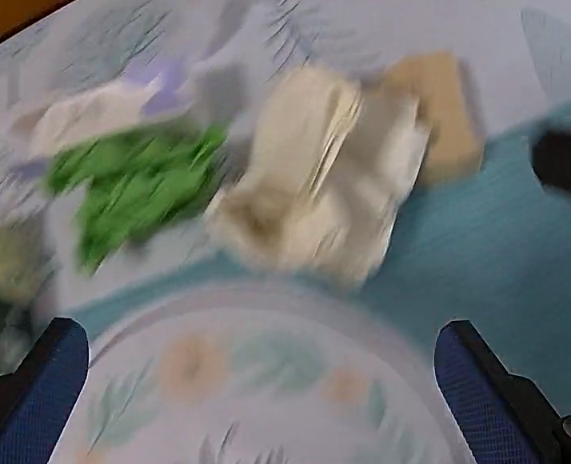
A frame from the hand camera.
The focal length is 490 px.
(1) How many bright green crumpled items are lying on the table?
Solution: Just one
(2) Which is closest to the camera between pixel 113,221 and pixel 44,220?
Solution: pixel 113,221
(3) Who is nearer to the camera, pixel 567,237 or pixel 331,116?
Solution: pixel 331,116
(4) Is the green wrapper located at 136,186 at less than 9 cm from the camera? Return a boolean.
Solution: false
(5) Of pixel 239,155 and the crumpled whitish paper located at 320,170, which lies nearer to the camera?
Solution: the crumpled whitish paper located at 320,170
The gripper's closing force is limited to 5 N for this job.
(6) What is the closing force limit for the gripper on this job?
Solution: 5 N
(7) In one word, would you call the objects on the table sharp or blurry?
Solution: Blurry
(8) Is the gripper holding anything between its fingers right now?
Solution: No, the gripper's fingers are open and not holding anything.
